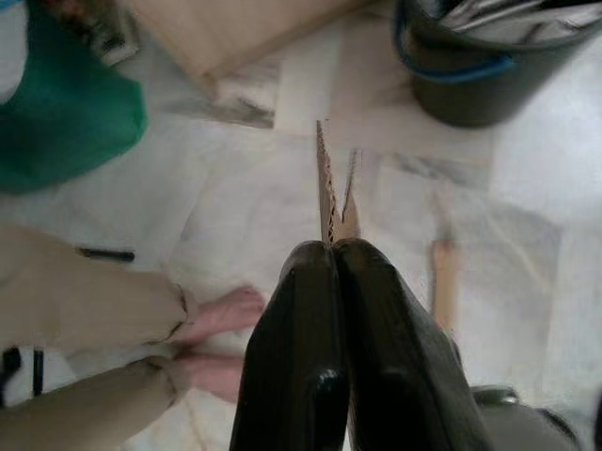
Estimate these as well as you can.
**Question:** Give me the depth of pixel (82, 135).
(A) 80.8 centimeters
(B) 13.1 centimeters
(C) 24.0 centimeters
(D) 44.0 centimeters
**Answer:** A

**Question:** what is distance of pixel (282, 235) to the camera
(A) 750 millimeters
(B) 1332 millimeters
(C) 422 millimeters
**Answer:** A

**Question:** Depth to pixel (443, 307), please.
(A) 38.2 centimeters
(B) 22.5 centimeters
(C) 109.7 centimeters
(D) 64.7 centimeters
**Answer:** D

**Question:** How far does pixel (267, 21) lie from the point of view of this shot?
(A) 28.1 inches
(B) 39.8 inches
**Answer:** A

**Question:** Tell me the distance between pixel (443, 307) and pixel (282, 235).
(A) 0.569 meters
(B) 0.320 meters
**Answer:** B

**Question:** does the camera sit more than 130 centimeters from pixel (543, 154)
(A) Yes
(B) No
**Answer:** B

